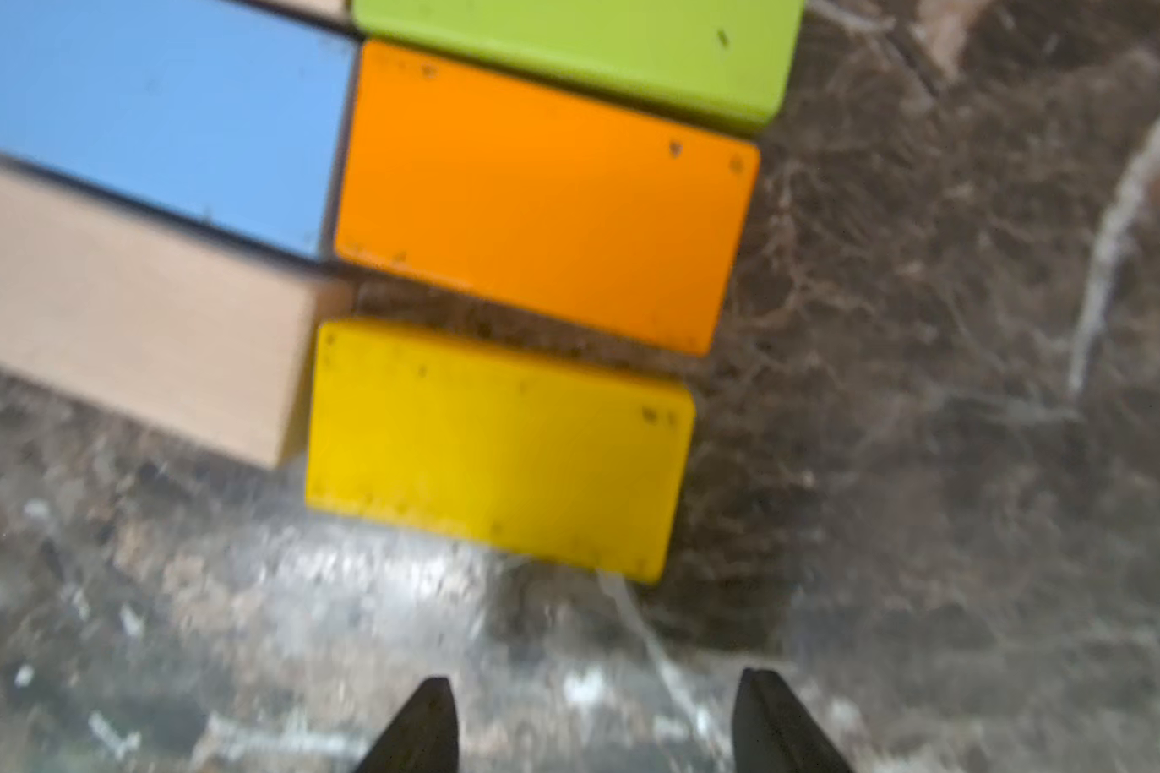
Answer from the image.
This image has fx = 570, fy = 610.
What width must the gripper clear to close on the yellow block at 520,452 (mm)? 29 millimetres
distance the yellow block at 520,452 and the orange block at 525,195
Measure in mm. 36 millimetres
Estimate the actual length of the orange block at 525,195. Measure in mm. 57 millimetres
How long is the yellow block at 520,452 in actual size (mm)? 59 millimetres
